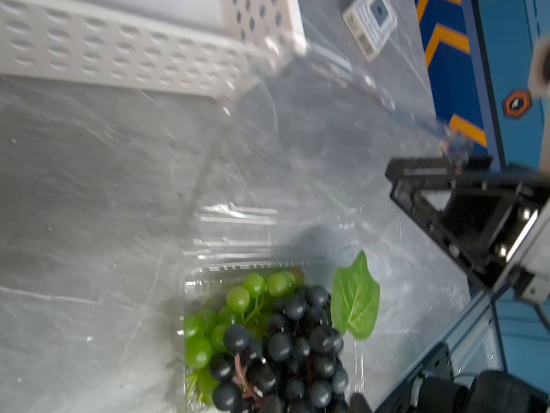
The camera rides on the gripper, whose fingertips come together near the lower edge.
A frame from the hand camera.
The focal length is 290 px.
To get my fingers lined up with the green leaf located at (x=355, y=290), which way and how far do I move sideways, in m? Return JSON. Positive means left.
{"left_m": -0.036}
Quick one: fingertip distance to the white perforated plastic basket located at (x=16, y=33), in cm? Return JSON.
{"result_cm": 21.1}
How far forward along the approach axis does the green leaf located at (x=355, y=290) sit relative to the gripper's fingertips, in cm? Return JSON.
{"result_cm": 15.7}
